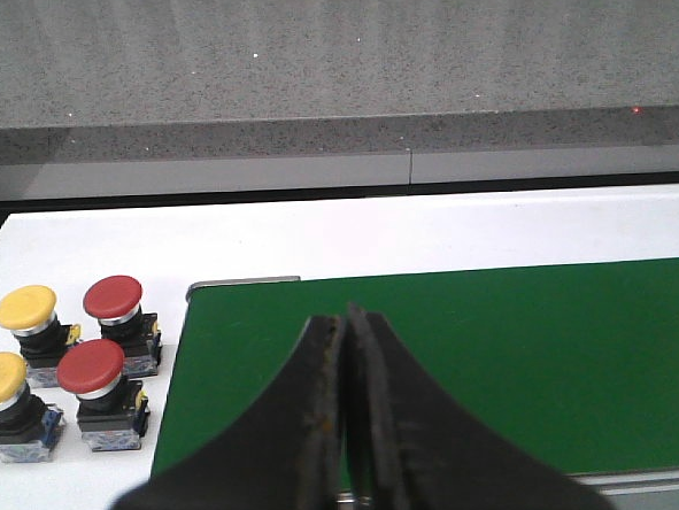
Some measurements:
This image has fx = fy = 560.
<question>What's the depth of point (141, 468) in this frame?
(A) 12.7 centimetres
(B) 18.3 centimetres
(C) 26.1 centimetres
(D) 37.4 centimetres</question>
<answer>(D)</answer>
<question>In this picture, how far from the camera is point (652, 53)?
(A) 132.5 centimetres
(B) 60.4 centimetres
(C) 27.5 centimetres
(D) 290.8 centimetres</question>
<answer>(B)</answer>
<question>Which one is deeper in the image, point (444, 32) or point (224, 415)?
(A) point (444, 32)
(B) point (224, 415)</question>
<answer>(A)</answer>
